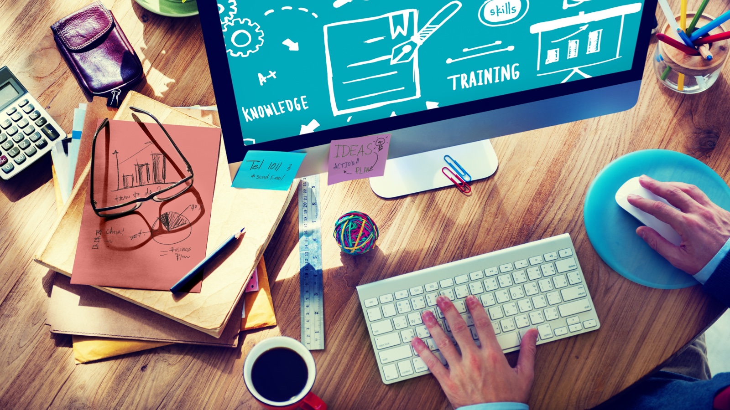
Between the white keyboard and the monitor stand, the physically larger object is the white keyboard.
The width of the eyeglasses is one hundred thirty-one millimetres.
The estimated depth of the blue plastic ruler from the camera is seven hundred sixty-eight millimetres.
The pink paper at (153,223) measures one hundred fifty-nine millimetres across.
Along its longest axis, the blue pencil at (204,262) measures one hundred eighteen millimetres.
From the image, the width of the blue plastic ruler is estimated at twenty-nine millimetres.
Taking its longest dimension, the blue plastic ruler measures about two hundred twenty-six millimetres.
